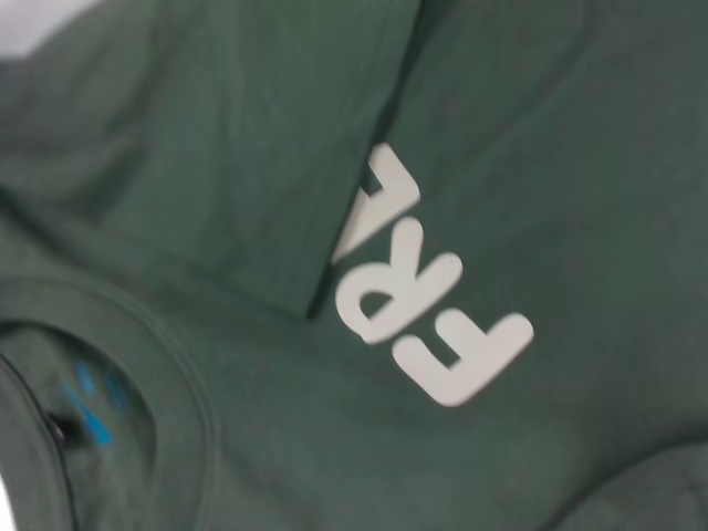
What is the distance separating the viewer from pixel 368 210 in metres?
0.284

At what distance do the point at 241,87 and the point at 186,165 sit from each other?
44 millimetres

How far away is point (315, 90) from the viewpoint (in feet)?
0.988

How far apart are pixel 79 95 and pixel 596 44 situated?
0.233m

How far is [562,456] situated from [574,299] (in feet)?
0.190

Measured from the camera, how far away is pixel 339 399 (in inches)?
10.30

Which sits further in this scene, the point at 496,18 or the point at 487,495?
the point at 496,18

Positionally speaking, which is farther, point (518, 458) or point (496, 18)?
point (496, 18)

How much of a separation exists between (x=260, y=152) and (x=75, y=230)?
93 mm

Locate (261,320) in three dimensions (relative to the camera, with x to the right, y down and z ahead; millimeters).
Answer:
(-41, 21, 279)

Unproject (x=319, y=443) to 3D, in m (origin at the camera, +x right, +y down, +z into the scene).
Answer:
(-0.016, 0.066, 0.258)

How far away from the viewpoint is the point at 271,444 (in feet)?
0.859

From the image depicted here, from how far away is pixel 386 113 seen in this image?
294 millimetres

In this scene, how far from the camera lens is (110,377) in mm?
284

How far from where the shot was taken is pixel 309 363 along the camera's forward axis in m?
0.269

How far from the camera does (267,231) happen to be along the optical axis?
28.9cm

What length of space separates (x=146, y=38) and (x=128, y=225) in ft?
0.293

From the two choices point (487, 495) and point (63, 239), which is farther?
point (63, 239)

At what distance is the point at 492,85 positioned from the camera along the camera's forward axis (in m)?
0.287

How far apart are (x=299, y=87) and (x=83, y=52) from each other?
4.18 inches

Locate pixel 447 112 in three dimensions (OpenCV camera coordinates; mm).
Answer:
(38, -68, 288)
